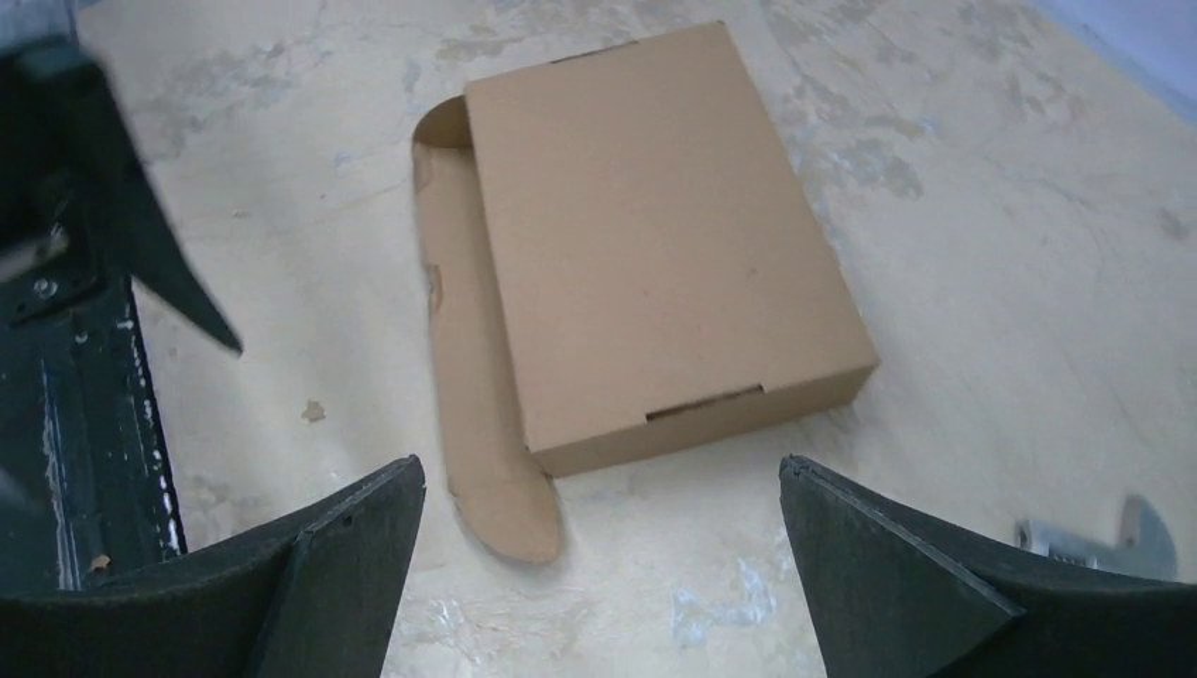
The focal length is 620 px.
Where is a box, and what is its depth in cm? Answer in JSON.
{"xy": [645, 324], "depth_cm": 32.4}
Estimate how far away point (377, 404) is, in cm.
39.2
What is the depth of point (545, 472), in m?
0.360
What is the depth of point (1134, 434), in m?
0.334
